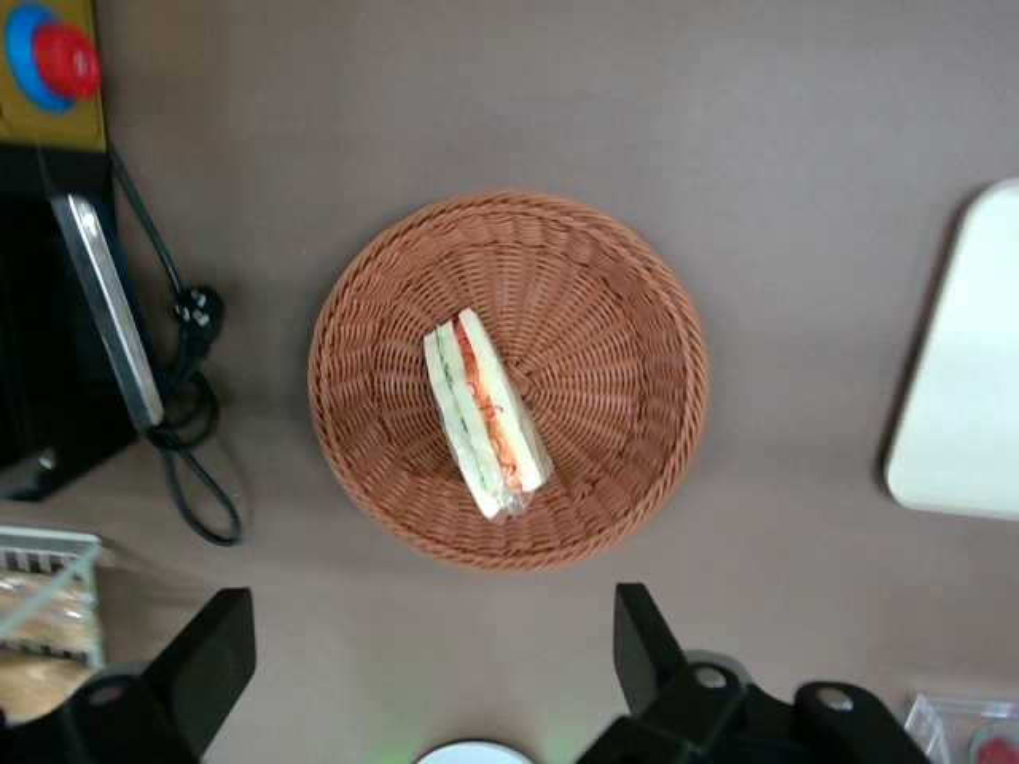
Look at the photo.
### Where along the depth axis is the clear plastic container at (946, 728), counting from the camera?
605 millimetres

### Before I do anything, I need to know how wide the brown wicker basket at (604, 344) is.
290 millimetres

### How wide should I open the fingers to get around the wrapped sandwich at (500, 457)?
56 millimetres

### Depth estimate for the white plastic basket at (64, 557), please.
548 millimetres

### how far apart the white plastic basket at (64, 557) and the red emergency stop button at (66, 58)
413 millimetres

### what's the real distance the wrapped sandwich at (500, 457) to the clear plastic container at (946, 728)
557 millimetres

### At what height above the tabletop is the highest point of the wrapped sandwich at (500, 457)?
129 millimetres

